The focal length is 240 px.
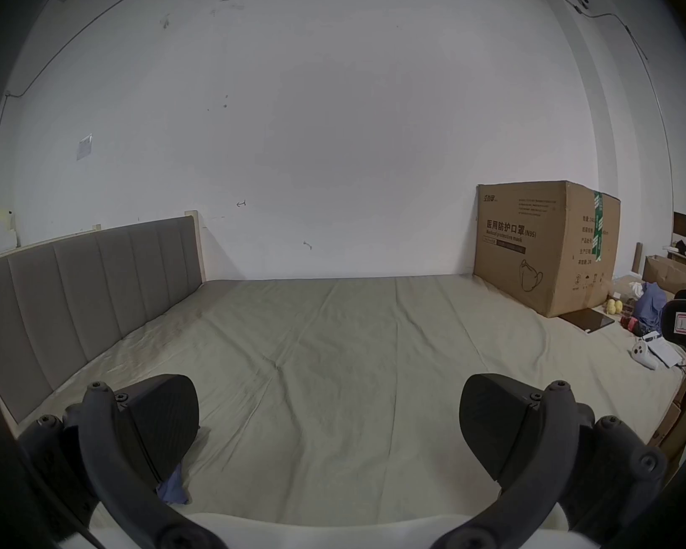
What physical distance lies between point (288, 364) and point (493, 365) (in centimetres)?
49.4

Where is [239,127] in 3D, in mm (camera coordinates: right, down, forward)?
(-514, -730, 962)

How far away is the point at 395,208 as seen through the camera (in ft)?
3.699

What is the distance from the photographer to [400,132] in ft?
3.329

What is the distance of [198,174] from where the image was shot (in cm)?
101.4

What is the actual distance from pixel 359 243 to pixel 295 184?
427 mm

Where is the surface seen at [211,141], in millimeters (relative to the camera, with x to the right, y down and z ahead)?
(-672, -678, 970)

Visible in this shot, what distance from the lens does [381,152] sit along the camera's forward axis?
1045 mm

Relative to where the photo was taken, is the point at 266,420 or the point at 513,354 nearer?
the point at 266,420

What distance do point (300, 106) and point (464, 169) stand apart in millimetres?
900

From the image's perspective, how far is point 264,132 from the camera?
98.1 cm

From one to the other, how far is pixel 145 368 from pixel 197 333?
0.208m

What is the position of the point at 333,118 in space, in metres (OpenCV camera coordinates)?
(-0.037, -0.750, 0.982)

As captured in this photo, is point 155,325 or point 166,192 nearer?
point 155,325

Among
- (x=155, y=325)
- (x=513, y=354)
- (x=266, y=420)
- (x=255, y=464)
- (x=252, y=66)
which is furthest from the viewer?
(x=252, y=66)

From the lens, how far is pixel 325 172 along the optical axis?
3.479 feet

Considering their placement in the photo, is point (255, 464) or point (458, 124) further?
point (458, 124)

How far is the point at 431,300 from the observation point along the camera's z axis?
883mm

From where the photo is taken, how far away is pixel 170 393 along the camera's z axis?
2.43 inches

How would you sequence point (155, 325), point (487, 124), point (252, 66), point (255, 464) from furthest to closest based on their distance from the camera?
point (487, 124) → point (252, 66) → point (155, 325) → point (255, 464)

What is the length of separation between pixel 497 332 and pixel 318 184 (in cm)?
96.4

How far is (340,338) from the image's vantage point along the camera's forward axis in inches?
25.46

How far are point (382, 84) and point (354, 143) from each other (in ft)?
1.205
